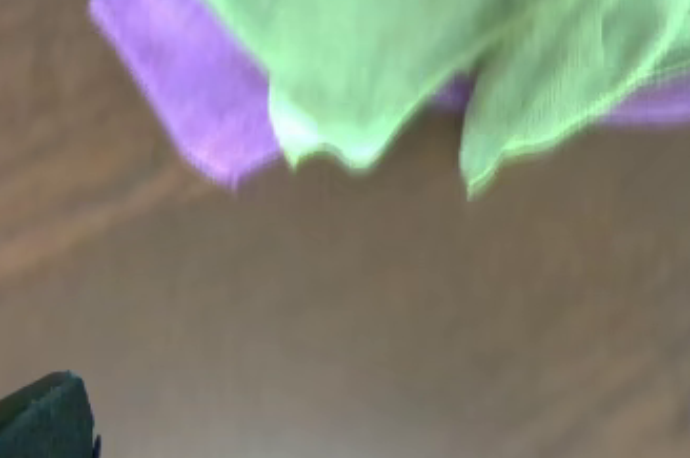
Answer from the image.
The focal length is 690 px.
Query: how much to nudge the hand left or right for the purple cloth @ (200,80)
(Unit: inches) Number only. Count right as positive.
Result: -3.5
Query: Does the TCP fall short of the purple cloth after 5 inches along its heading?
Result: yes
